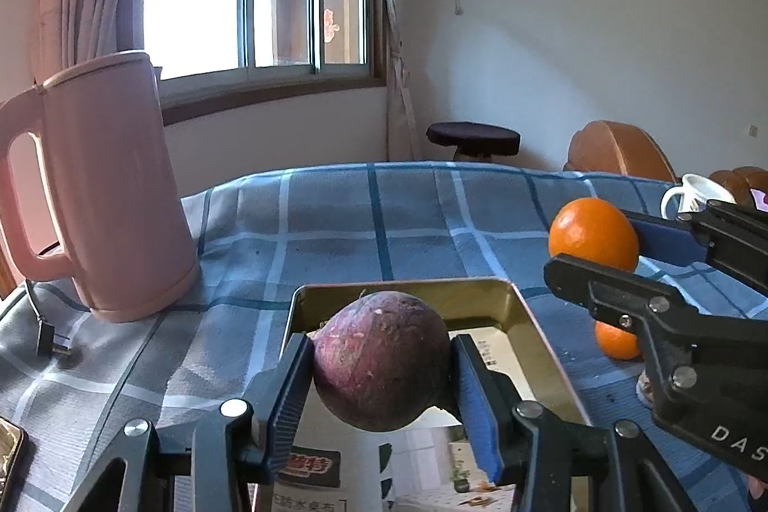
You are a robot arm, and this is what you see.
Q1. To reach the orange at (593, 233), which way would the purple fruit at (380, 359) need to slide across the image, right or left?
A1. right

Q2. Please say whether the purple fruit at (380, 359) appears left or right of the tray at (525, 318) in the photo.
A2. left

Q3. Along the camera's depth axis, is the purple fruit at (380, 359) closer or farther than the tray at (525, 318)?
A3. closer

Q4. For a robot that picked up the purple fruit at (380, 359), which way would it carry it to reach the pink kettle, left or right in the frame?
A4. left

